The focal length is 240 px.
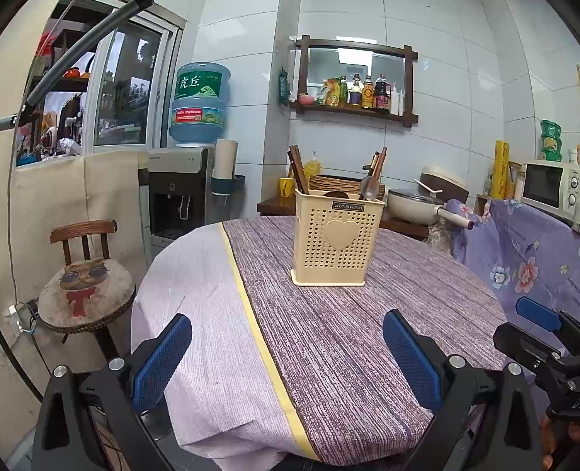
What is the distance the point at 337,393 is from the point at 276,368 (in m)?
0.07

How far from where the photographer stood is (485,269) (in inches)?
31.59

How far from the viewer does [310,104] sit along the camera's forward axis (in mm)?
1230

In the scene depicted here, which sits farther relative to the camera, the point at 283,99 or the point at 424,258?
the point at 283,99

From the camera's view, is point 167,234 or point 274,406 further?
point 167,234

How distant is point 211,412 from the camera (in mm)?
159

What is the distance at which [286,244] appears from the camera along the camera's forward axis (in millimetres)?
581

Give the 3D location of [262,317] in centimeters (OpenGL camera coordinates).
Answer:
(-3.6, -10.9, -30.1)

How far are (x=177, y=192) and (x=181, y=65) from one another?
75.7 cm

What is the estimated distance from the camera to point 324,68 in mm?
1218

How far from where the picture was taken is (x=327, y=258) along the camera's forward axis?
0.38 meters

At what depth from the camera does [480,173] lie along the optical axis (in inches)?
44.45

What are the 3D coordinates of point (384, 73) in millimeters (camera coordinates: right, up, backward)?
(585, 1005, -1132)

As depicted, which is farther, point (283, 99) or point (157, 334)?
point (283, 99)

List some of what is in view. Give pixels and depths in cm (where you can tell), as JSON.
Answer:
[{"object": "water dispenser", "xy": [181, 187]}, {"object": "cat cushion", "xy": [87, 287], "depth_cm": 43.7}, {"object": "purple striped cloth", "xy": [363, 326], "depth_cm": 29.7}, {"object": "cream perforated utensil holder", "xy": [336, 241], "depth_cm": 37.2}, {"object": "metal spoon", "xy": [370, 187], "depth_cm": 41.0}]

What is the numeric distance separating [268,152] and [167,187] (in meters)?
0.51

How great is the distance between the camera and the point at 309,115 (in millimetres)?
1330

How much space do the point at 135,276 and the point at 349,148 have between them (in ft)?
4.46
